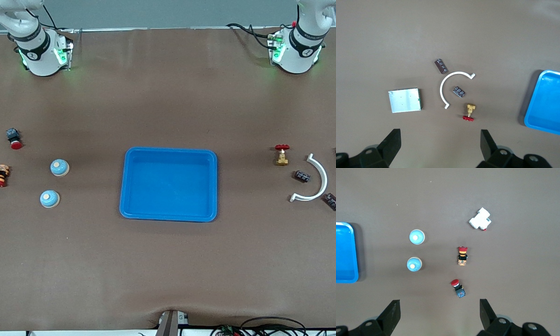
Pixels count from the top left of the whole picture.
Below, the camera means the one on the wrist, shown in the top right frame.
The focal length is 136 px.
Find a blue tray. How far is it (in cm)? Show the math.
Location: (542, 105)
Endpoints: (541, 72), (541, 130)
Size in the image = 130 - 72 = 58 px
True size ≈ 25.8 cm
Distance from the camera = focal length · true size / size in the image = 136 · 25.8 / 58 = 60.5 cm
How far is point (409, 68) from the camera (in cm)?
60.1
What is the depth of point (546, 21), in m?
0.559
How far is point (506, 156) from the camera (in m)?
0.099
